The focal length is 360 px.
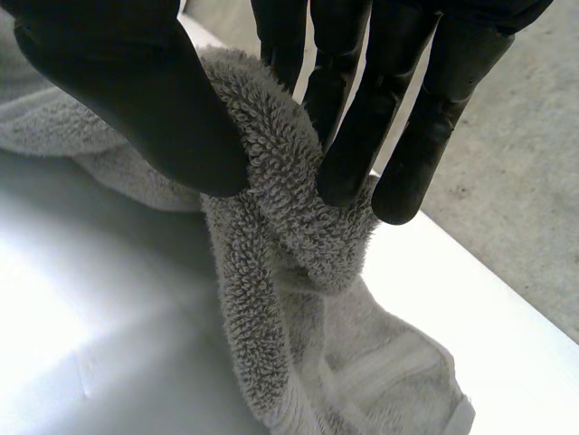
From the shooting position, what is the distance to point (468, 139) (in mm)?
613

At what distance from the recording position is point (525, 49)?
54.6cm

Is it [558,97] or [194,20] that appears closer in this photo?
[558,97]

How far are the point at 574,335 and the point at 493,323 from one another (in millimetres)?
180

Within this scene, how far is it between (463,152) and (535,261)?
21.8 cm

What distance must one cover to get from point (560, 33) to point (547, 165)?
7.55 inches

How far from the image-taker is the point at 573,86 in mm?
524

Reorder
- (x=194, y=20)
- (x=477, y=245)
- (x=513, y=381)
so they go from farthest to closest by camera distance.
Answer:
1. (x=194, y=20)
2. (x=477, y=245)
3. (x=513, y=381)

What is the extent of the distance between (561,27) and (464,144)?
0.20 m

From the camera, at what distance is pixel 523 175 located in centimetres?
58.0

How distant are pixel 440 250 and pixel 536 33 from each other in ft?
1.19

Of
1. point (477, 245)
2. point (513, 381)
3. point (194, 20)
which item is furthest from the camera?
point (194, 20)

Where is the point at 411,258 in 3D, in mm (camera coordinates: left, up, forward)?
(-192, -68, 549)

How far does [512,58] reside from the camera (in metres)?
0.56

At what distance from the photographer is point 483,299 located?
1.837ft

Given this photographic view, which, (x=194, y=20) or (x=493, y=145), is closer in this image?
(x=493, y=145)

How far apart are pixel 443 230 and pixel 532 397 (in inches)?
11.56

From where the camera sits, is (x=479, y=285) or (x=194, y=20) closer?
(x=479, y=285)

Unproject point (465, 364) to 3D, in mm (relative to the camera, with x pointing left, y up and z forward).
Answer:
(-226, -189, 446)

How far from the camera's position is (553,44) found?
1.728 ft

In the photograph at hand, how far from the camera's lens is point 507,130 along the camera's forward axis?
57.9 cm

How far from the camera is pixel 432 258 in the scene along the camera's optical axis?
578 millimetres

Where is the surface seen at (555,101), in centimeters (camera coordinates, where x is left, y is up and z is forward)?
(-41.0, 17.3, 53.9)
